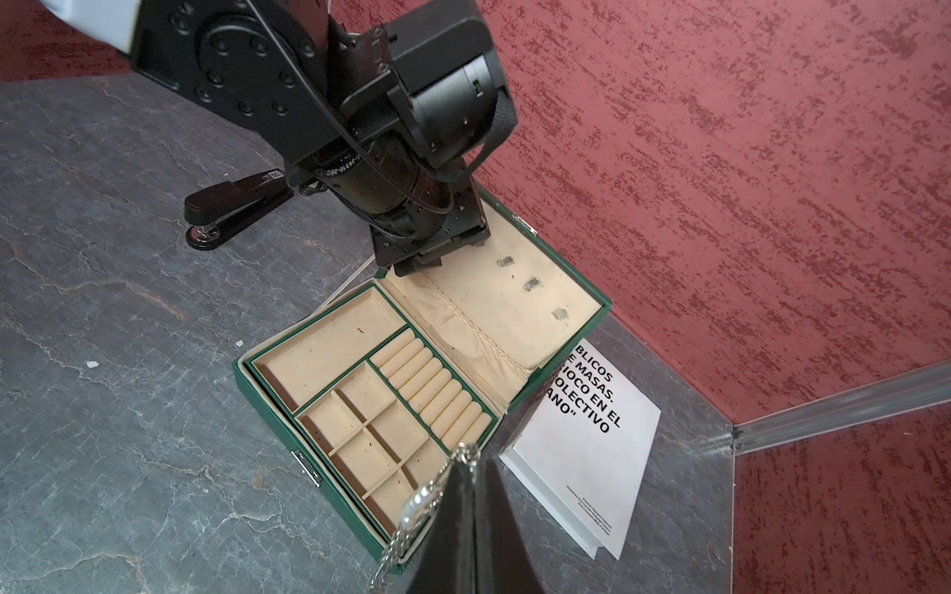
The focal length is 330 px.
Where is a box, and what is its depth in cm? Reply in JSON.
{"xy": [397, 376], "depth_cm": 36.7}
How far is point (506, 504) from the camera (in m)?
0.08
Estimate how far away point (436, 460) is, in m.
0.34
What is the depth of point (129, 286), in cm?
36.1
